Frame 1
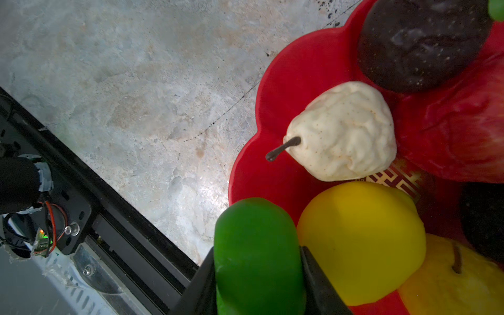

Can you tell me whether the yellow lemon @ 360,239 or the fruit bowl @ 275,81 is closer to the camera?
The yellow lemon

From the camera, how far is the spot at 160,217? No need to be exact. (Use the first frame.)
20 centimeters

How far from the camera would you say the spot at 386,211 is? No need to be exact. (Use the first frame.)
10 centimeters

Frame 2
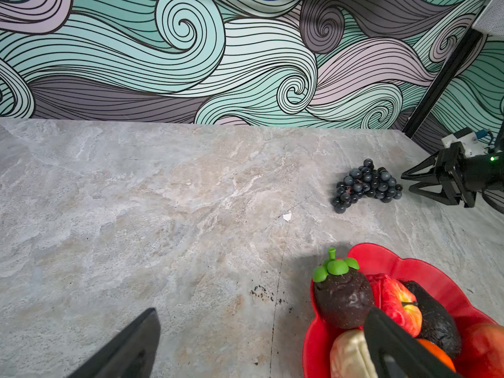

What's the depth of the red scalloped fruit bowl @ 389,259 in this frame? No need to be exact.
29 centimeters

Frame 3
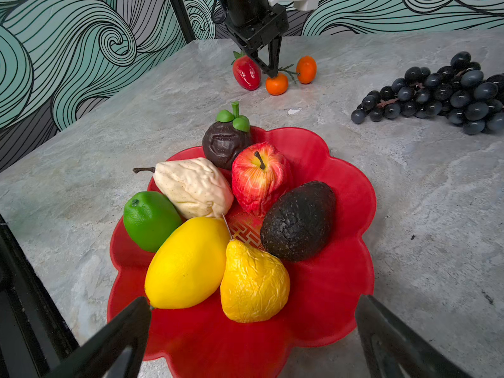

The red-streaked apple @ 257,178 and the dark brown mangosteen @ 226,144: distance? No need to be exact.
6 centimeters

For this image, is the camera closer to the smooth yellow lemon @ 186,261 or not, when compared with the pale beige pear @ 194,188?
Yes

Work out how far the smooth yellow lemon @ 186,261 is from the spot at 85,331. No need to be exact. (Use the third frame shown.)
15 centimeters

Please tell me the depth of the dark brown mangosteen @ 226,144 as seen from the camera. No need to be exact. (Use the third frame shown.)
23 centimeters

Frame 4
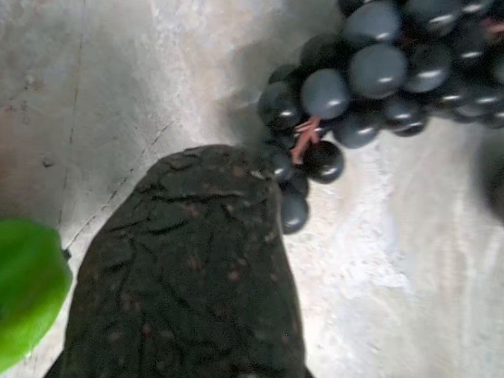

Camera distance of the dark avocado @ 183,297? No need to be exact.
7 centimeters

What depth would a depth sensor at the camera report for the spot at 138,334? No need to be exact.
6 centimeters

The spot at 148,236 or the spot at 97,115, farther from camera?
The spot at 97,115

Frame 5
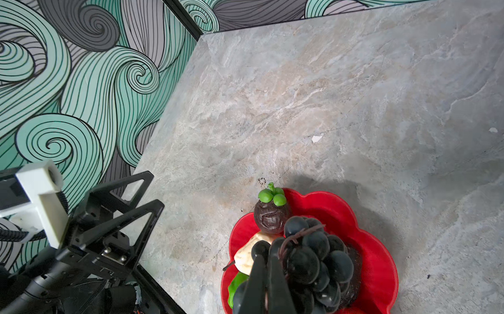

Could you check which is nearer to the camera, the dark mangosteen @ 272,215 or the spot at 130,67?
The dark mangosteen @ 272,215

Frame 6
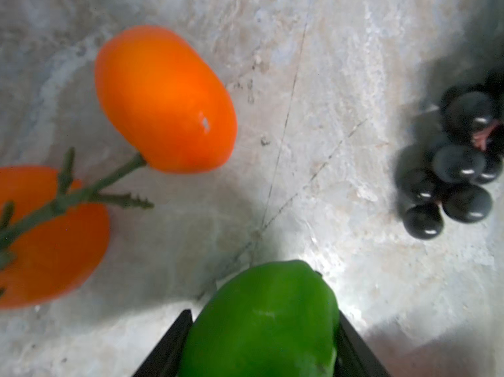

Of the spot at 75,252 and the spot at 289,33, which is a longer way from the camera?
The spot at 289,33

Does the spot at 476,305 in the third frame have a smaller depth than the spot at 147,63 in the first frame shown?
Yes

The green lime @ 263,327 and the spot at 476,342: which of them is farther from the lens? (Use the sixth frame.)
The spot at 476,342

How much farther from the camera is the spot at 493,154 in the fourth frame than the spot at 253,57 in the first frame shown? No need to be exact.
5 centimeters

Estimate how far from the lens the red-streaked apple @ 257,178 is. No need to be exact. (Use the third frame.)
20 centimeters

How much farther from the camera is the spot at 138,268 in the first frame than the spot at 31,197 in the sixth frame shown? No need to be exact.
14 centimeters

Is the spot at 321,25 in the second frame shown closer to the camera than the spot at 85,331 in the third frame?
No

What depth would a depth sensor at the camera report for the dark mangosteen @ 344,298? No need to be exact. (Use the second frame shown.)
20 centimeters

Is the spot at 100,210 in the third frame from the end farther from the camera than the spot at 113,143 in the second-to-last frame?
No

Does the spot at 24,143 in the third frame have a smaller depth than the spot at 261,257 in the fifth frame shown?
No

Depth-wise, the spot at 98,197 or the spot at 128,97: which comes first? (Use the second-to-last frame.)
The spot at 98,197

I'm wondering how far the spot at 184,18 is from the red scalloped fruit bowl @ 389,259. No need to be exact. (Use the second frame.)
56 centimeters

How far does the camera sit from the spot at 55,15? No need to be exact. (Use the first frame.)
25 centimeters

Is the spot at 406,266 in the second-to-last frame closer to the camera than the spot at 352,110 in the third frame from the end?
No

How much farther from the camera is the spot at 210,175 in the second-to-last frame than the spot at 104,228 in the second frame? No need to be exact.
17 centimeters

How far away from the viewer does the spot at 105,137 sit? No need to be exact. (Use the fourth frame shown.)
14 centimeters

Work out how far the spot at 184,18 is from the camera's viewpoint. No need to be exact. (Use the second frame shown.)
45 centimeters

